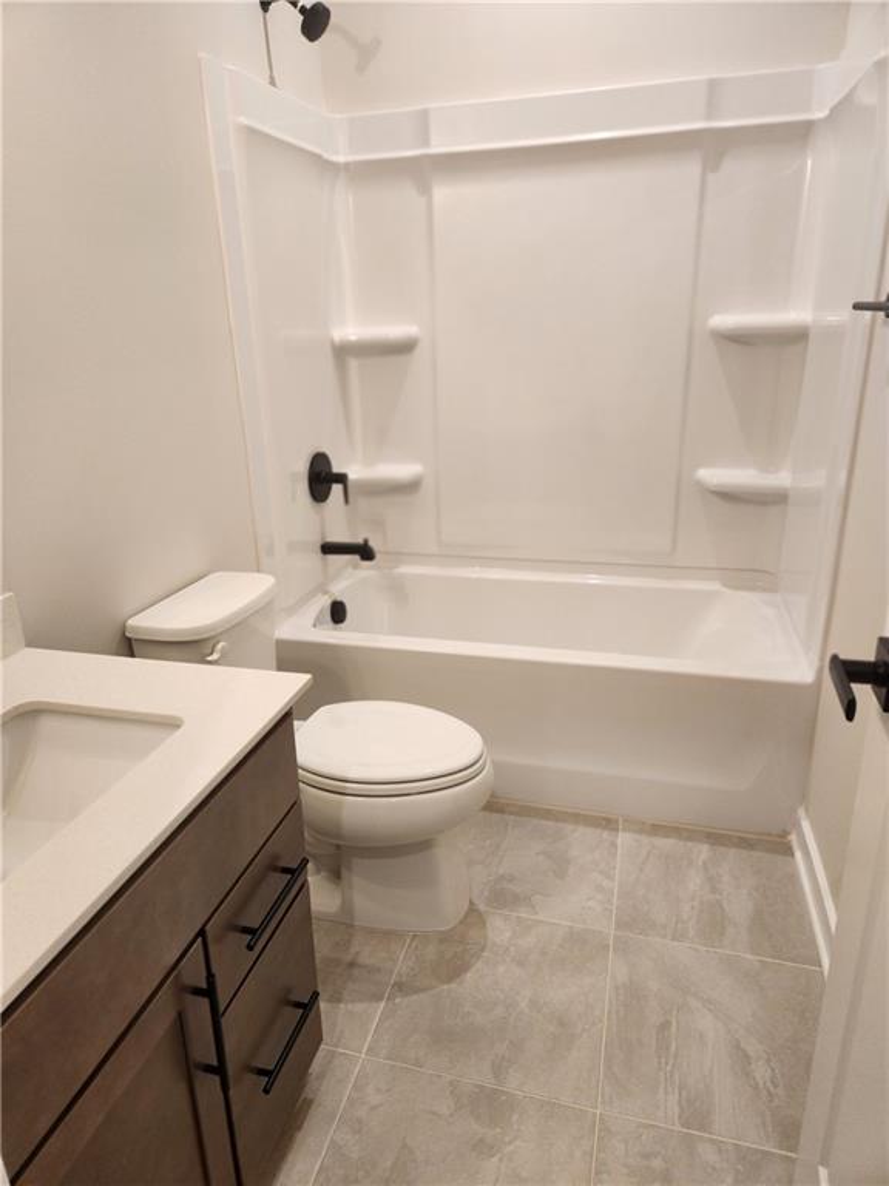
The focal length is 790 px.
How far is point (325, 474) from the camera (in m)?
2.556
